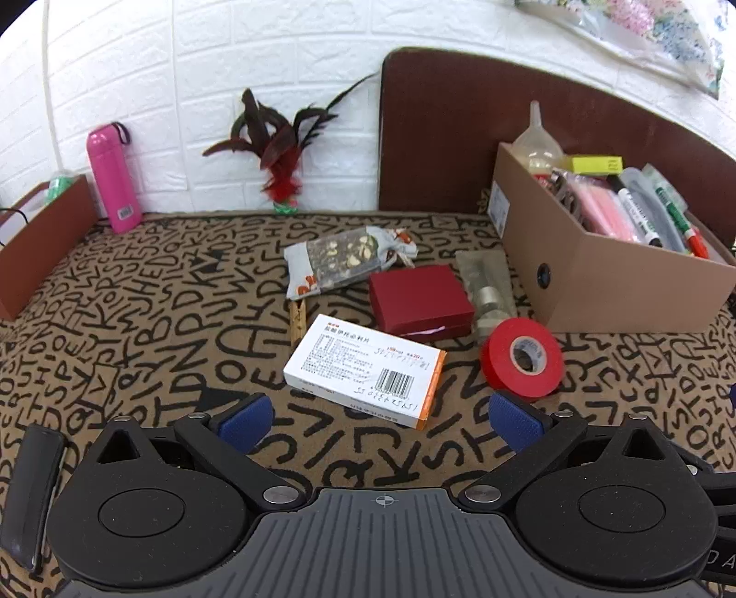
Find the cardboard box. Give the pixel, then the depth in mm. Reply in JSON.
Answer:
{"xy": [612, 285], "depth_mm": 277}

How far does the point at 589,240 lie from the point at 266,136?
43.7cm

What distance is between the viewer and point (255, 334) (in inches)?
12.00

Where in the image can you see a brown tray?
(42, 244)

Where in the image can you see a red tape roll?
[522, 359]

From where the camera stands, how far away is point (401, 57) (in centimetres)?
36.9

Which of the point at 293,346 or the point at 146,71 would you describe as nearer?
the point at 293,346

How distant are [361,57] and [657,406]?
55.3 centimetres

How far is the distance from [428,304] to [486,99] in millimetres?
328

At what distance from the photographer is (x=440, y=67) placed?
0.376 m

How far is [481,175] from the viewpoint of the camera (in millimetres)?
481

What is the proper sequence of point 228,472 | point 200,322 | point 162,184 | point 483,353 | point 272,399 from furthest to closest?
1. point 162,184
2. point 200,322
3. point 483,353
4. point 272,399
5. point 228,472

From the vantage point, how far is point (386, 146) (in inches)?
18.03

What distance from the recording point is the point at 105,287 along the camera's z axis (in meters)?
0.349

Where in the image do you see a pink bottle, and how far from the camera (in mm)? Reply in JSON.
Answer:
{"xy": [113, 180], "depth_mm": 413}

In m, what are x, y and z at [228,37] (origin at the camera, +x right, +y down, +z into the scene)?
(-0.221, -0.397, 0.338)

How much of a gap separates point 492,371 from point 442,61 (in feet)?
1.321

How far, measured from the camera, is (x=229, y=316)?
1.053 ft

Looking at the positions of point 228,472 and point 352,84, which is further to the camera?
point 352,84

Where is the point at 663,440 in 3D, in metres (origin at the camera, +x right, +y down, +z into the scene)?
(0.077, 0.035, 0.066)

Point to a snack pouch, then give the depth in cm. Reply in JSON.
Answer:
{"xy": [347, 262], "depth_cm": 33.9}

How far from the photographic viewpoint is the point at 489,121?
0.424 m

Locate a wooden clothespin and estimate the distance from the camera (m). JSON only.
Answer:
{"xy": [298, 322], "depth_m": 0.306}
